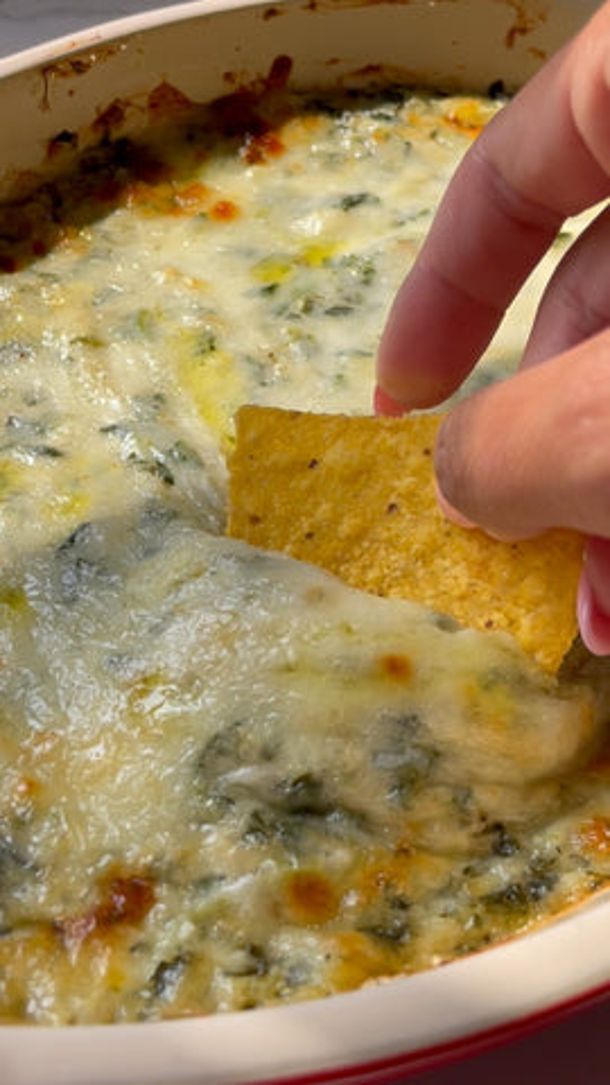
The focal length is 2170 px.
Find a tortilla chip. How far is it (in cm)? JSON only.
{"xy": [396, 525], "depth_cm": 30.2}
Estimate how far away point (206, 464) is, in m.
0.34
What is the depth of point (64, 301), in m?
0.36
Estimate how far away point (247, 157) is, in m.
0.40
